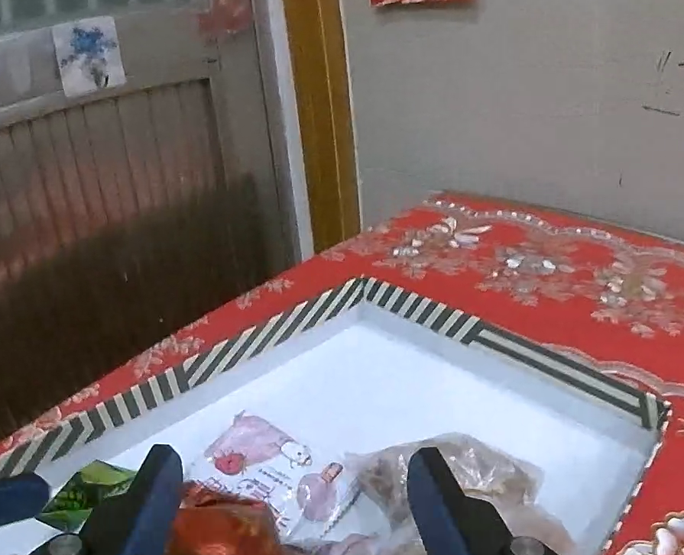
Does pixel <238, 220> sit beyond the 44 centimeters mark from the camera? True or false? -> true
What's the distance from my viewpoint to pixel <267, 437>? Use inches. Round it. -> 8 inches
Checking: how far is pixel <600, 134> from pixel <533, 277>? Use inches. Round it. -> 11 inches
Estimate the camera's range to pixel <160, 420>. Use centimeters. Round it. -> 25 centimeters
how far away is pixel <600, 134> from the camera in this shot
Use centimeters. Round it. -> 52 centimeters
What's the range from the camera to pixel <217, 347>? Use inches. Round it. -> 10 inches
